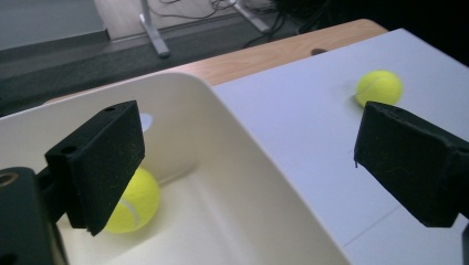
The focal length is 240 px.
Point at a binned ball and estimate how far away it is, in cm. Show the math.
Pixel: (136, 201)
Endpoints: (123, 232), (153, 177)
Size in pixels = √((153 − 123)² + (232 − 177)²) = 63 px
Actual size ≈ 6.0 cm
Distance from the camera = focal length × actual size ÷ size in pixels = 240 × 6.0 ÷ 63 = 22.9 cm
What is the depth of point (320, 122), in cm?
38.3
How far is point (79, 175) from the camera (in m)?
0.061
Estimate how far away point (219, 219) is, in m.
0.272
